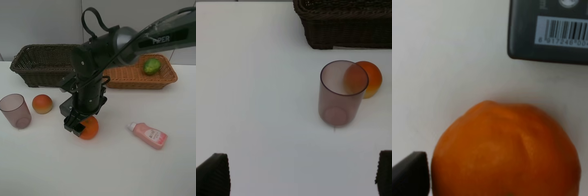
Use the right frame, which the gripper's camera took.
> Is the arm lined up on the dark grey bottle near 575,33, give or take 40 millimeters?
No
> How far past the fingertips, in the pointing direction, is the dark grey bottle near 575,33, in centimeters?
About 2.4 centimeters
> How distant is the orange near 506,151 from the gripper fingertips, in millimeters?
About 16 millimeters
